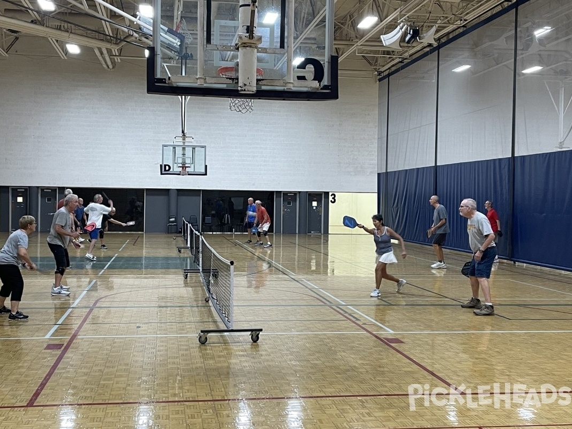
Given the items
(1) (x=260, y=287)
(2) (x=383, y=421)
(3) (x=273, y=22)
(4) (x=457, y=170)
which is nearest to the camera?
(2) (x=383, y=421)

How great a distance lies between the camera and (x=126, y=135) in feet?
98.5

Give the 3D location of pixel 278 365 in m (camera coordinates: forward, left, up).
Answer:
(6.40, 0.08, -1.69)

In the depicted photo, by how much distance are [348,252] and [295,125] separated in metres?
12.0

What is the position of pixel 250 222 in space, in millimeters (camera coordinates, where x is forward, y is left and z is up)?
(25122, 1574, -340)

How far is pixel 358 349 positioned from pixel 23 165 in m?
26.8

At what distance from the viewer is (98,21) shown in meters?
27.3

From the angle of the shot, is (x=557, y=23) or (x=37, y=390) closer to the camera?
(x=37, y=390)

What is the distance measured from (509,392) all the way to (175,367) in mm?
3452

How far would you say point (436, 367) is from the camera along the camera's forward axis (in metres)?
6.43

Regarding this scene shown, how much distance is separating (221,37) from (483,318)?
20.6 feet

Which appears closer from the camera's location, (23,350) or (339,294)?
(23,350)

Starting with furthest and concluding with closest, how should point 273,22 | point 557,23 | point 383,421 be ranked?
point 557,23 → point 273,22 → point 383,421

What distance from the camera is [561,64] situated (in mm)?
16483

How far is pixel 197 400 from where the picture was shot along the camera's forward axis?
521 cm

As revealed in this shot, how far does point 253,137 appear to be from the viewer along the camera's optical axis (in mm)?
31370

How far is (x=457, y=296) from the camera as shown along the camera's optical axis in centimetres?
1152

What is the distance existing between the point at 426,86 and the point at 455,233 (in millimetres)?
7082

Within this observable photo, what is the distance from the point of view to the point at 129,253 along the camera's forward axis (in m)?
19.5

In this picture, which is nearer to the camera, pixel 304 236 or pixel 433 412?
pixel 433 412

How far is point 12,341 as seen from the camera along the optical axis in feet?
23.9

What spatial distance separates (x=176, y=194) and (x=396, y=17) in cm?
1519

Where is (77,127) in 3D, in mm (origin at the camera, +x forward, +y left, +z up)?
(29621, 10816, 4519)
